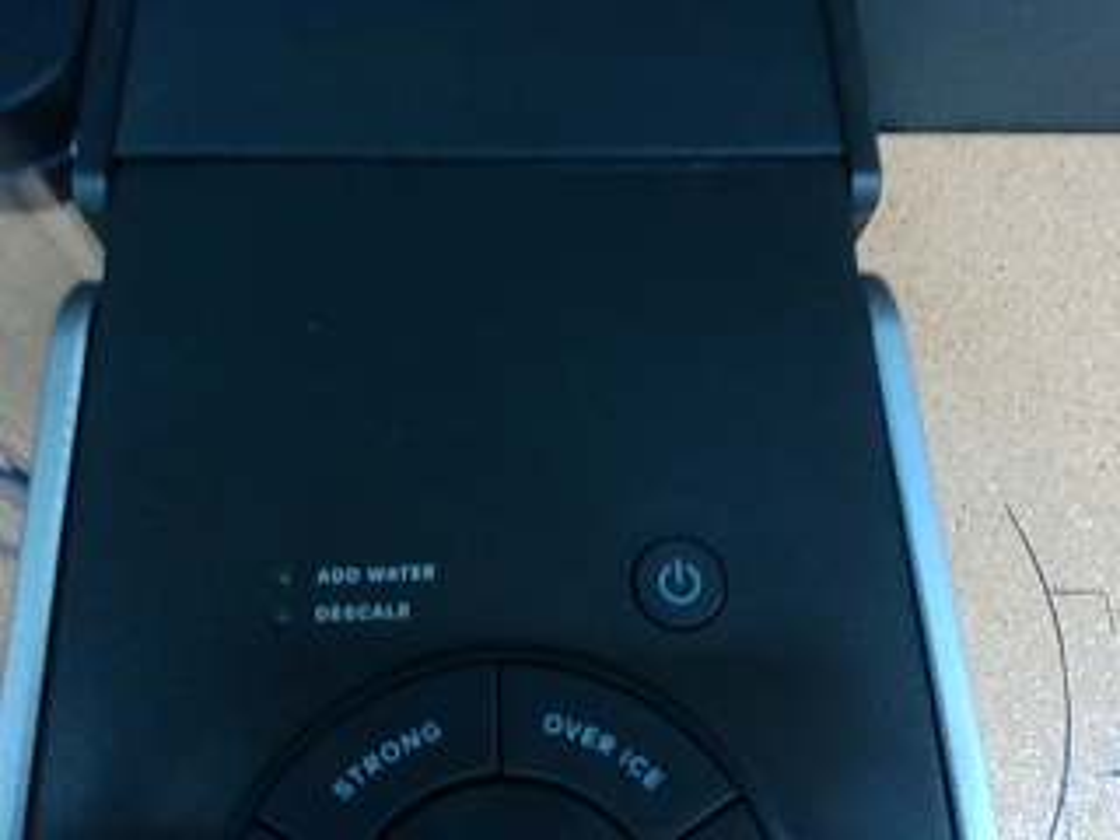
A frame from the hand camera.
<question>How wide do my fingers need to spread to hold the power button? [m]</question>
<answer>0.011 m</answer>
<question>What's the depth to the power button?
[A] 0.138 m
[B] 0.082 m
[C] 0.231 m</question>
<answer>A</answer>
